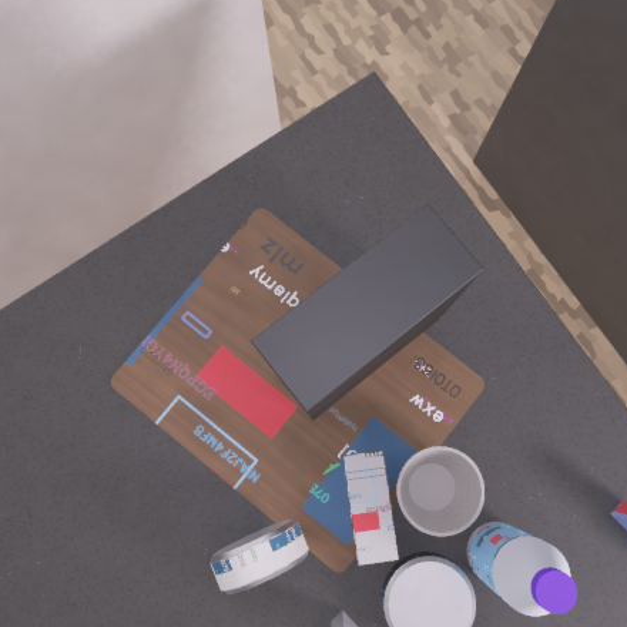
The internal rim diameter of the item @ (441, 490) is 2.9 in.
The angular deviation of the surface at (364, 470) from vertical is 90 deg.
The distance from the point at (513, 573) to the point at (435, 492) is 5.9 in.
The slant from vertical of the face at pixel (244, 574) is 73 deg.
